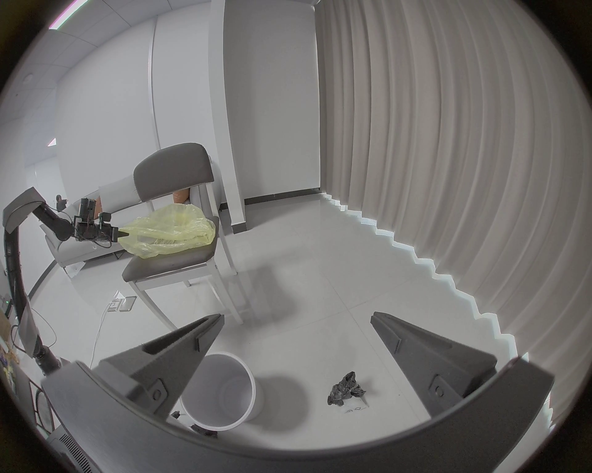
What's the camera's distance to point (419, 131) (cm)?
about 73.7 centimeters
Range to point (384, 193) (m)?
about 1.178 meters
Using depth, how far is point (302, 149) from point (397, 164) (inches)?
about 52.0 inches
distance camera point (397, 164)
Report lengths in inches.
about 40.1 inches
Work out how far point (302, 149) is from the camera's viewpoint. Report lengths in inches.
about 77.7 inches
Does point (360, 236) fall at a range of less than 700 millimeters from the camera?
no
